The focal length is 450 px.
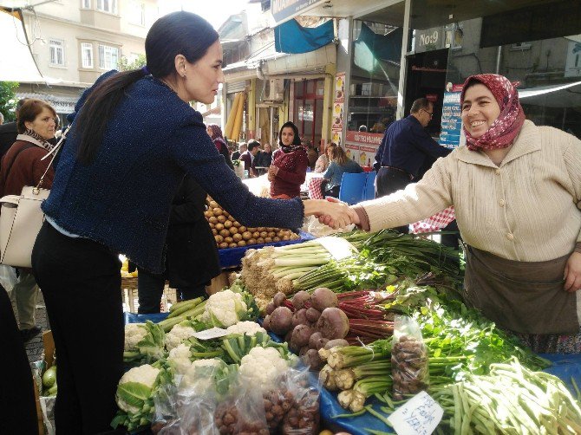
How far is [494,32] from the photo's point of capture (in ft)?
19.0

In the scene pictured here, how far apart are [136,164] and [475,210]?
66.0 inches

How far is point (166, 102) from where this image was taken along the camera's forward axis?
5.57 ft

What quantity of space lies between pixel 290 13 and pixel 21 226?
5.98 m

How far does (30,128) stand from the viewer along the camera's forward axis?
4145mm

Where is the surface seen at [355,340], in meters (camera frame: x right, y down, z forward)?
(0.33, 0.61, 2.22)

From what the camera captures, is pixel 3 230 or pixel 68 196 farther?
pixel 3 230

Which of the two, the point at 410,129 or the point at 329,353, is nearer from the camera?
the point at 329,353

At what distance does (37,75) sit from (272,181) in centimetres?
342

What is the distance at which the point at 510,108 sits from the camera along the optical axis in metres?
2.29

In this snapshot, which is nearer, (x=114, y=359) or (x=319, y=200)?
(x=114, y=359)

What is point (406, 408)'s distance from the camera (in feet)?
5.49

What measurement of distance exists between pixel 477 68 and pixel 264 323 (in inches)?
196

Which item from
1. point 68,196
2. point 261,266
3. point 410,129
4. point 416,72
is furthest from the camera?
point 416,72

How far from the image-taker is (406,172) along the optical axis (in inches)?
227

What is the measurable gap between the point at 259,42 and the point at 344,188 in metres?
11.2

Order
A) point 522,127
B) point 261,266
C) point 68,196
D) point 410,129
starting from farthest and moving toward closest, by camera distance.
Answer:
point 410,129, point 261,266, point 522,127, point 68,196

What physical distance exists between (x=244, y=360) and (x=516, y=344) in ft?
4.37

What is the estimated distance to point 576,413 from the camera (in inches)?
67.0

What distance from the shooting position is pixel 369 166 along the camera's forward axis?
8.31 metres

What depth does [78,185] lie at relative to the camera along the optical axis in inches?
65.5

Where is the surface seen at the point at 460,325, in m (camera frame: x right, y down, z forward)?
(0.83, 0.53, 2.18)

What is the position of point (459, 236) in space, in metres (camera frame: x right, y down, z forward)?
(1.58, 0.18, 4.16)
